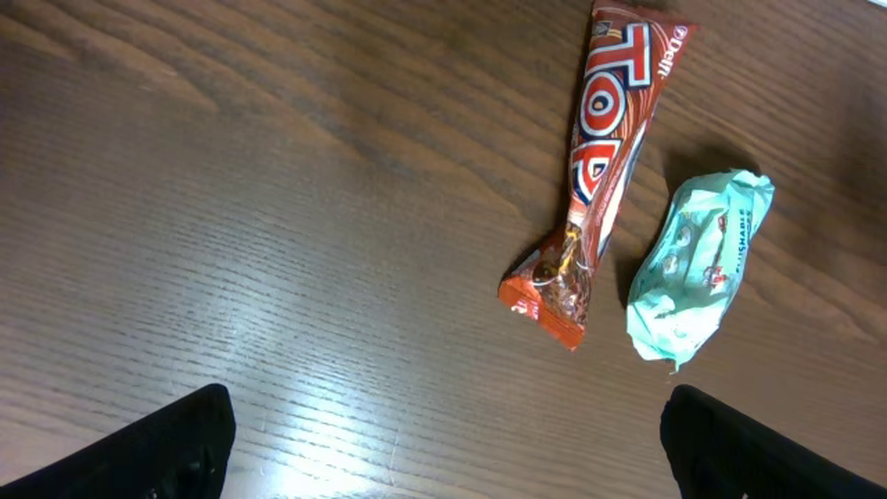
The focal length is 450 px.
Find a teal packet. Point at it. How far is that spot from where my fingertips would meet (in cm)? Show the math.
Where the fingertips would meet: at (443, 410), depth ~ 9.5 cm
Teal packet: at (685, 286), depth ~ 24.3 cm
Ahead = object depth - fingertip depth = 24.3 - 9.5 = 14.8 cm
Right of the fingertips ~ 13.0 cm
Down from the fingertips ~ -1.5 cm
Distance = sqrt(ahead**2 + right**2 + down**2) = sqrt(14.8**2 + 13.0**2 + (-1.5)**2) = 19.8 cm
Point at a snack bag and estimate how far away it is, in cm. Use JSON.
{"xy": [639, 40], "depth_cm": 21.4}
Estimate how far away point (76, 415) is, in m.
0.230
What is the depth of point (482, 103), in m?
0.236
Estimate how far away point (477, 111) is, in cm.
23.6
